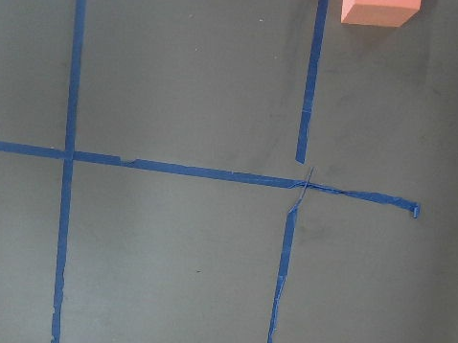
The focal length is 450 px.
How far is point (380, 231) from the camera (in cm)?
47.7
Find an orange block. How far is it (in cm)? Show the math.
Location: (376, 16)
Edge pixels: (342, 12), (416, 12)
Apparent size = 416 − 342 = 74 px
True size ≈ 6.7 cm
Depth = focal length × true size / apparent size = 450 × 6.7 / 74 = 40.7 cm
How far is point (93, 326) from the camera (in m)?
0.499
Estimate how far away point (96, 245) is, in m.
0.484
